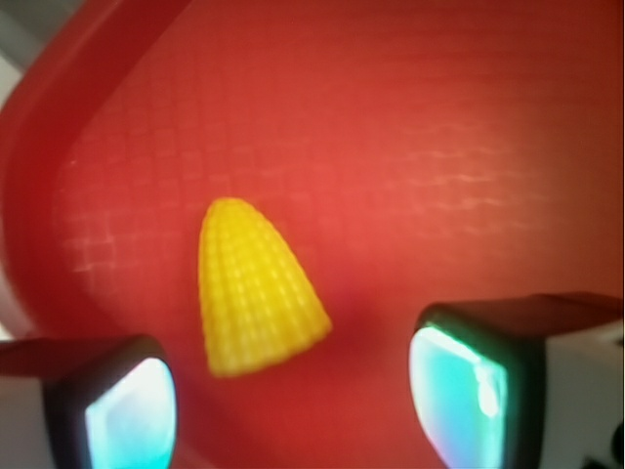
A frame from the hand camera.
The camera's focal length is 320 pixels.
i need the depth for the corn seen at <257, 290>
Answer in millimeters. 75 mm
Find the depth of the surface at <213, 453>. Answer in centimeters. 9.3 cm
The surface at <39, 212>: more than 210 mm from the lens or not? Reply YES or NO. NO
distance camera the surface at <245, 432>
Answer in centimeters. 9.7 cm
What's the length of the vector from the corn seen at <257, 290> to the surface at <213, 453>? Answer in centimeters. 5.8 cm
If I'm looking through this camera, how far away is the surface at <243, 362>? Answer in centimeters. 6.9 cm
